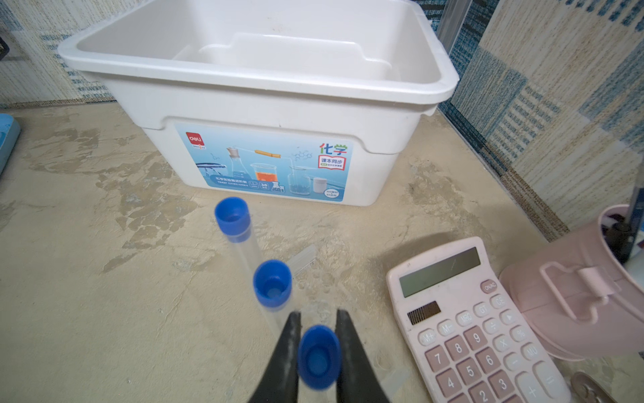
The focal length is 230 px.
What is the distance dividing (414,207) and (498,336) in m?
0.157

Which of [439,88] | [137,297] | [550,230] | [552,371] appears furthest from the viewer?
[550,230]

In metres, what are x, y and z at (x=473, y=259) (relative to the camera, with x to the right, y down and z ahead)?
(0.163, 0.060, 0.239)

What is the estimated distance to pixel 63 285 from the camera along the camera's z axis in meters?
0.242

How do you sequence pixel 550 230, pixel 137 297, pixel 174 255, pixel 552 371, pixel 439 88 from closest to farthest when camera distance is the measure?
pixel 439 88
pixel 552 371
pixel 137 297
pixel 174 255
pixel 550 230

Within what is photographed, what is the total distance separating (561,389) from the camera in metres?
0.193

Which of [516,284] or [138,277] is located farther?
[138,277]

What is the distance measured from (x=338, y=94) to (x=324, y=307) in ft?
0.631

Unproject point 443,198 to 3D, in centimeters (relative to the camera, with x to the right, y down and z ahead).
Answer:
(18.2, 0.1, 33.1)

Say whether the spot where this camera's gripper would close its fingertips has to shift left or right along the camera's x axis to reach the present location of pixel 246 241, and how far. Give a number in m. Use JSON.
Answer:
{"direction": "left", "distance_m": 0.038}

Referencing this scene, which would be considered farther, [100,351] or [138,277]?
[138,277]

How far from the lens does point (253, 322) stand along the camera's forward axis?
228mm

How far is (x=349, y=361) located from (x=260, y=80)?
0.170 meters

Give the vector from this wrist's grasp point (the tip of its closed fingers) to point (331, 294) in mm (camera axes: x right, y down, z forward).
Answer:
(15, 47, 152)

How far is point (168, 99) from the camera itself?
0.662 feet

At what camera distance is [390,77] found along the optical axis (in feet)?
1.083

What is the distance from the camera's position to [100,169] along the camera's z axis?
339 millimetres

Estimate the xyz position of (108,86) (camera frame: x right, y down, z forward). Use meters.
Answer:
(-0.186, -0.093, 0.201)

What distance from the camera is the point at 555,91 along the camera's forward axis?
32.1 cm

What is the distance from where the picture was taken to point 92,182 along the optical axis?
325mm

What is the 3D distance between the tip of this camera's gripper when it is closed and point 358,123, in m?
0.158

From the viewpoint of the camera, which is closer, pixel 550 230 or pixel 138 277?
pixel 138 277

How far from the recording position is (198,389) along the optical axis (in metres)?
0.197

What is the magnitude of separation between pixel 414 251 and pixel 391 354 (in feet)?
0.367

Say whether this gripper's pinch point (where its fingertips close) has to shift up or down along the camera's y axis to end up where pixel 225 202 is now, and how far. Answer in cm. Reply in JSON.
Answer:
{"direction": "up", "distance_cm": 4.9}

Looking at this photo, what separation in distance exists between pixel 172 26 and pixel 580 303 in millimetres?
495

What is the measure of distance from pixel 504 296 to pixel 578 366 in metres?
0.082
